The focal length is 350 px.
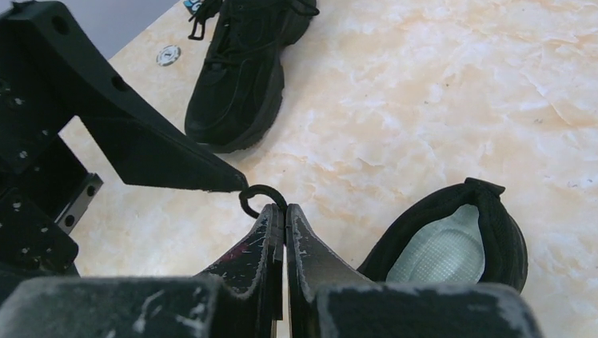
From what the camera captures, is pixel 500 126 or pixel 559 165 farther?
pixel 500 126

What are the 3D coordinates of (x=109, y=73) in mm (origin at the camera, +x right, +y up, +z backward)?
(-88, 44, -157)

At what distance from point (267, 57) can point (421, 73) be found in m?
0.171

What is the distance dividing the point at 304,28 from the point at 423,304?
464 millimetres

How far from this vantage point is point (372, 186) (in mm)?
336

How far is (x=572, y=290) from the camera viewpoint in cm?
25.6

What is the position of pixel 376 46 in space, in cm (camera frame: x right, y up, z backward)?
(9.3, 14.7, -41.3)

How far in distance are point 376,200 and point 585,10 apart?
0.299 m

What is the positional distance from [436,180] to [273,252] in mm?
264

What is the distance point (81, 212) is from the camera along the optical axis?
0.181 m

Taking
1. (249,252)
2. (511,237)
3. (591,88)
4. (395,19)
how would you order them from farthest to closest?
(395,19) → (591,88) → (511,237) → (249,252)

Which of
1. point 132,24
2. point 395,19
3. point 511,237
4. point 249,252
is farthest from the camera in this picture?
point 132,24

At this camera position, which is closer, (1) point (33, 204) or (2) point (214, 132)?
(1) point (33, 204)

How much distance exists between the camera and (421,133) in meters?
0.347

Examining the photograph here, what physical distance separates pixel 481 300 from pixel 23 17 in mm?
176

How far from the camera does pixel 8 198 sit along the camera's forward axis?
0.452ft

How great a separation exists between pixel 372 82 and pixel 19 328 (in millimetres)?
394

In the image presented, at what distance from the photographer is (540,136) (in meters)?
0.313

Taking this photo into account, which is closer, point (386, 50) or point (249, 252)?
point (249, 252)

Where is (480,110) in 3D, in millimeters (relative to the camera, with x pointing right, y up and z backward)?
(178, 58, -340)

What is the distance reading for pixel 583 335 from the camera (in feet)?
0.799

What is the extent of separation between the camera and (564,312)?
0.252 metres

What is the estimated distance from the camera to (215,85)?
0.357m
